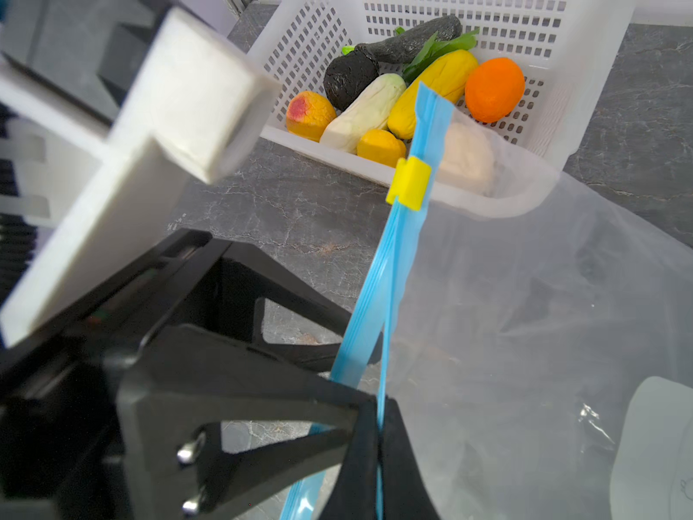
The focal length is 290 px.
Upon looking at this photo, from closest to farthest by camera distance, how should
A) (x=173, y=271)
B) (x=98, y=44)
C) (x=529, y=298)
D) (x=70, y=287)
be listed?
1. (x=98, y=44)
2. (x=70, y=287)
3. (x=173, y=271)
4. (x=529, y=298)

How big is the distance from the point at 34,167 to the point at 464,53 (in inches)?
14.17

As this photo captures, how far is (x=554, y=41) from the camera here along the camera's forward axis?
0.281 m

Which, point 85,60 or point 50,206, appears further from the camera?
point 50,206

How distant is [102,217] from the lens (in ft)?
0.249

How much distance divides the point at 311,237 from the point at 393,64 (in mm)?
227

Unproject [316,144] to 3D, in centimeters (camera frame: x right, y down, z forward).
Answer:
(-2.5, -9.9, 26.8)

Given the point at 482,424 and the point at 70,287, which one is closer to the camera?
the point at 70,287

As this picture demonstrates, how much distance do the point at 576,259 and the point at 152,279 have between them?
1.033 ft

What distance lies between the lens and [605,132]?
0.270 metres

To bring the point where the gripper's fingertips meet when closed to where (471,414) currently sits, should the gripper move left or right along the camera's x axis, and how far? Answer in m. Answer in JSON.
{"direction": "right", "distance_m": 0.102}

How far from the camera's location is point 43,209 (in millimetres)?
92

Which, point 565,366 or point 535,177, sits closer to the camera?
point 535,177

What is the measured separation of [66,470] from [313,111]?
34.7 centimetres

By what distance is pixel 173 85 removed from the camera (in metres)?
0.067

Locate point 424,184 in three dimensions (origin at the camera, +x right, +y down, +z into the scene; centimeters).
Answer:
(2.4, -2.2, 8.7)

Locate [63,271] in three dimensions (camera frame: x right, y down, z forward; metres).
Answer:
(-0.067, 0.003, 0.078)

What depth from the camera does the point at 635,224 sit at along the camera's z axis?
0.784ft

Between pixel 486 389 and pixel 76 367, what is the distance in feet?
0.886

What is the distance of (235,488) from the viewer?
10.2 centimetres

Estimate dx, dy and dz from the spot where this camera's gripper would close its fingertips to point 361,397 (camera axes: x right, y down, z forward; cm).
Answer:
(-0.4, -0.4, 0.5)

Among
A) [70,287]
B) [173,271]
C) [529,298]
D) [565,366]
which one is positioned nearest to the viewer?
[70,287]

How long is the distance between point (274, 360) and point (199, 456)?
0.099 feet

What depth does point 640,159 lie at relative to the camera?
0.251 m

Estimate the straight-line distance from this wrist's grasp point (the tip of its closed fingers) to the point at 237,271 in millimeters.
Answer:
77

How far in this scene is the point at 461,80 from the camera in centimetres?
30.5

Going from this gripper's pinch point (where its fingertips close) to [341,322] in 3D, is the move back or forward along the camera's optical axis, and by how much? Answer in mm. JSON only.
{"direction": "forward", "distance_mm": 38}
